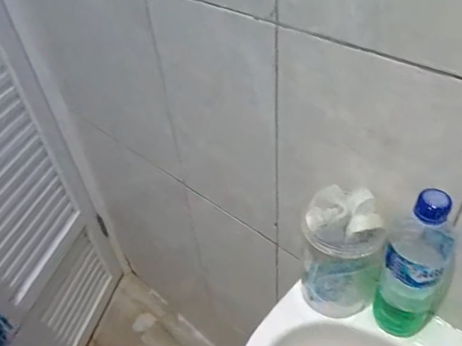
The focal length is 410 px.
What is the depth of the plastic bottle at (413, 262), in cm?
47.0
